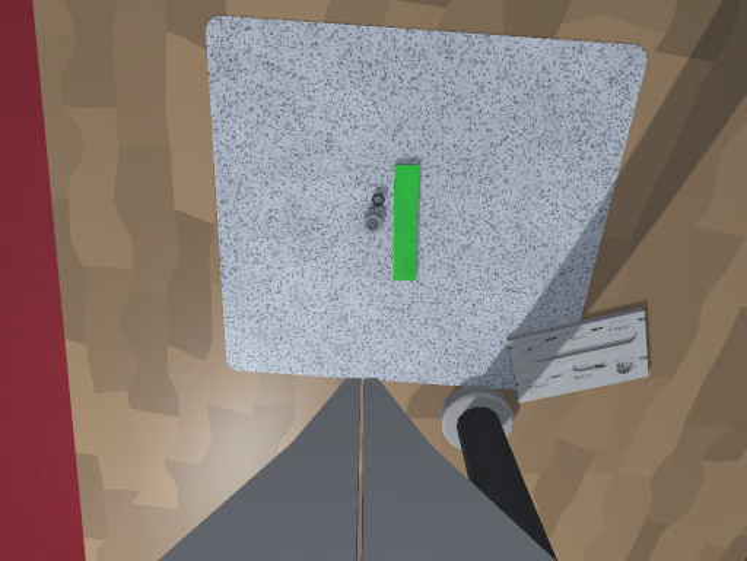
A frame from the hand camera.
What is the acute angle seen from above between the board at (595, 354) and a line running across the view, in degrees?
Approximately 15 deg
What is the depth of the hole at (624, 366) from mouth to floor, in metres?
Approximately 0.007 m
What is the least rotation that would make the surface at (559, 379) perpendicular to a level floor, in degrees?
Approximately 90 deg
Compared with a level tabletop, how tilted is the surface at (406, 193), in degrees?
Approximately 0 deg
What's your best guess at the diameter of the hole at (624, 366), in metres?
Approximately 0.020 m
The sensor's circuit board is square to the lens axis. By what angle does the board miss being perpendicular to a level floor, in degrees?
Approximately 70 deg
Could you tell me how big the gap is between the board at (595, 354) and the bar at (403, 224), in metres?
Approximately 0.133 m
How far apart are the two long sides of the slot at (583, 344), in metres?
Approximately 0.024 m
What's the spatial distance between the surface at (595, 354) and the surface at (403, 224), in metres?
Approximately 0.278 m
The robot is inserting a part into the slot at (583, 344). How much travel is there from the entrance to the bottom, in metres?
Approximately 0.005 m
